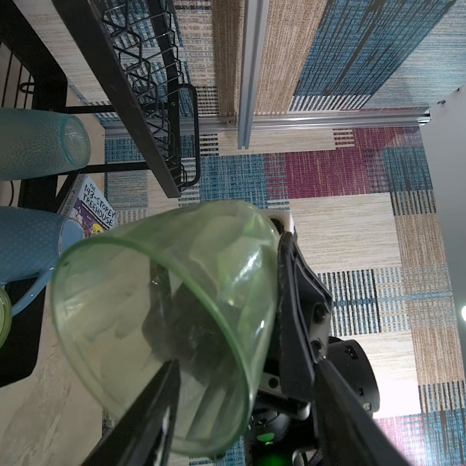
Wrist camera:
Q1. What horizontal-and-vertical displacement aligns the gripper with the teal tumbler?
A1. Left: 249 mm / up: 37 mm

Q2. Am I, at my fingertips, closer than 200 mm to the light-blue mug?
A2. No

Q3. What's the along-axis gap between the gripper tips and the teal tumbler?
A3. 222 mm

